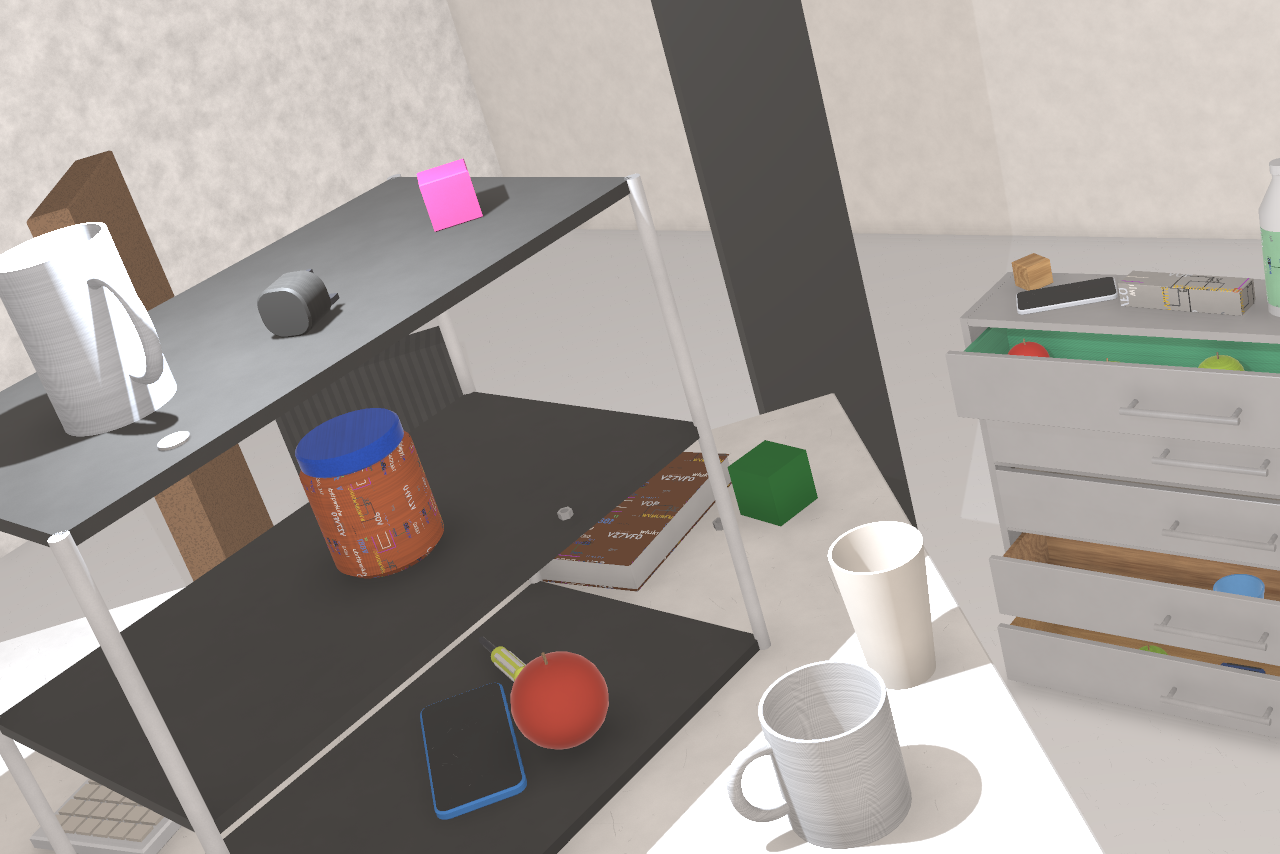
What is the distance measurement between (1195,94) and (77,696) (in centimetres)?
341.7

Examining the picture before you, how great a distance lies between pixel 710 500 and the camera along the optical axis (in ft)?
4.99

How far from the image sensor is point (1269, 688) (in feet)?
7.60

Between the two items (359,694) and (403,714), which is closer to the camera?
(359,694)

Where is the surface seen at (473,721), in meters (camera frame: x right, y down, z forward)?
(-0.136, 0.240, 1.274)

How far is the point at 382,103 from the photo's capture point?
5.11m

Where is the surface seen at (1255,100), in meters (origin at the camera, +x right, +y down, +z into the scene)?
(1.479, -0.785, 3.754)

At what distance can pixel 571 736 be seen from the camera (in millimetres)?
1191

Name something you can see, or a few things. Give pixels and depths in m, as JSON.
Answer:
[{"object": "phone", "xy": [471, 751], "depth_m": 1.238}, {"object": "coin", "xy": [173, 440], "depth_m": 0.892}]

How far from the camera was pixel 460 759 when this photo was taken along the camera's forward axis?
4.043ft

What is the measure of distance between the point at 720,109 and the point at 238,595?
4.759 ft

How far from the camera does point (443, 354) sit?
12.807 ft

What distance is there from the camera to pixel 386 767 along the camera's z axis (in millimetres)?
1264

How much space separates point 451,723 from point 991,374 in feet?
4.30

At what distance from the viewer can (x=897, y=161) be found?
4.48m

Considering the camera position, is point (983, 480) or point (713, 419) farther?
point (713, 419)

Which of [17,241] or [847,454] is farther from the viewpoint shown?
[17,241]

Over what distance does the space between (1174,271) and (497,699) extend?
3.04 m
